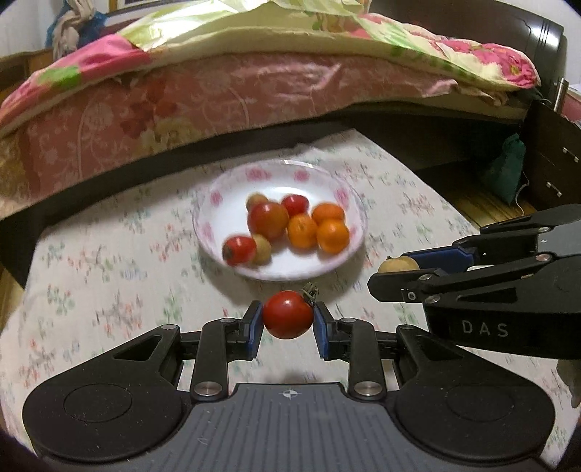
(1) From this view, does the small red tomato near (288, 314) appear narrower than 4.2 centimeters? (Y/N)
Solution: Y
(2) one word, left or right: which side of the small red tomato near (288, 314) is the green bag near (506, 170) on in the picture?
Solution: right
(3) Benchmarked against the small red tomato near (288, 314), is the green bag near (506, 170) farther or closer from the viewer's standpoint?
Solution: farther
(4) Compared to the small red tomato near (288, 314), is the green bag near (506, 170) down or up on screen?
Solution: up
